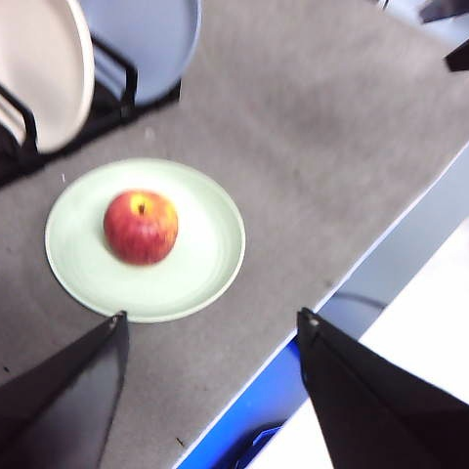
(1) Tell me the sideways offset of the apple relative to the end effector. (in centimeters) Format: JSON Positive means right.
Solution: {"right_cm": -6.8}
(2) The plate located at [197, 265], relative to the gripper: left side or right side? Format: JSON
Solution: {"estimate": "left"}
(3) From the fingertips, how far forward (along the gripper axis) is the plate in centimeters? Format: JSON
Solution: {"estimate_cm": 31.3}
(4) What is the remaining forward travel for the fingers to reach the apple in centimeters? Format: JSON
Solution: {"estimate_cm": 27.9}
